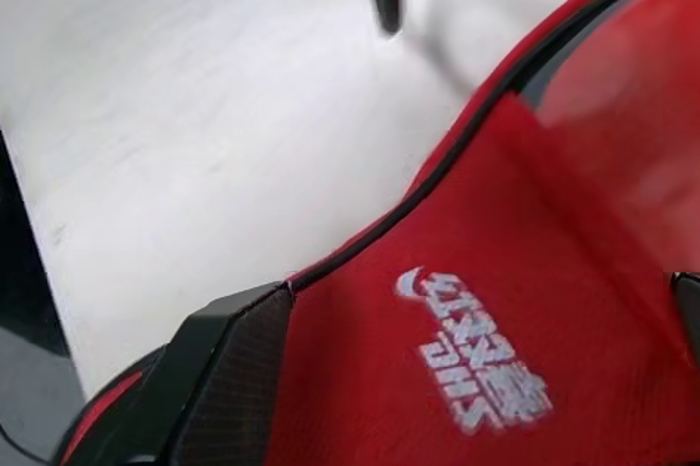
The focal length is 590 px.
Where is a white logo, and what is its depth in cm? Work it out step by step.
Location: (490, 388)
Edge pixels: (433, 273), (512, 423)
Span in pixels = √((512 - 433)² + (423 - 273)²) = 170 px
Real span ≈ 3.0 cm
Depth = focal length · real span / span in pixels = 590 · 3.0 / 170 = 10.4 cm
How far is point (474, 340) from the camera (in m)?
0.099
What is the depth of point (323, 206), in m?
0.148
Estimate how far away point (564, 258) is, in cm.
10.8
